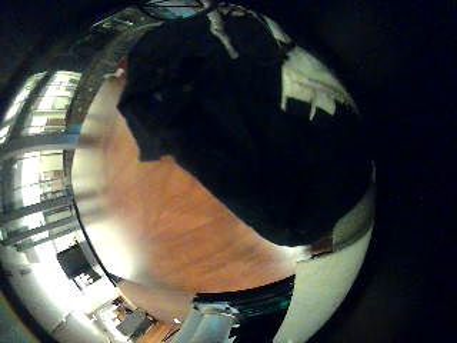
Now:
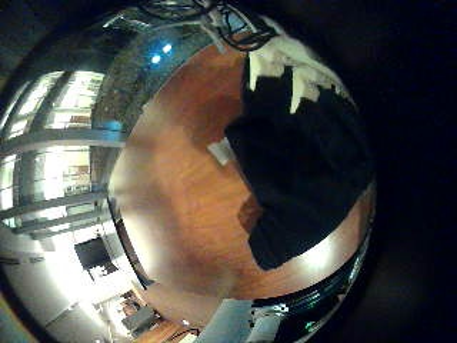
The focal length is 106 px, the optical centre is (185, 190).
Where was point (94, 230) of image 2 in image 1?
[72, 237]
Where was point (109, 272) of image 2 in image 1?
[94, 280]
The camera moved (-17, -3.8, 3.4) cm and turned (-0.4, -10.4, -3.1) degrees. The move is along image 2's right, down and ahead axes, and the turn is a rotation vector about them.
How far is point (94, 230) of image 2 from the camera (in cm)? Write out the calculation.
Same point in image 1: (72, 237)
Lens distortion: too large to triangulate
Depth ≈ 313.6 cm
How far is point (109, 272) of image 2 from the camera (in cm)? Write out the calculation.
Same point in image 1: (94, 280)
Lens distortion: too large to triangulate
Depth ≈ 374.5 cm
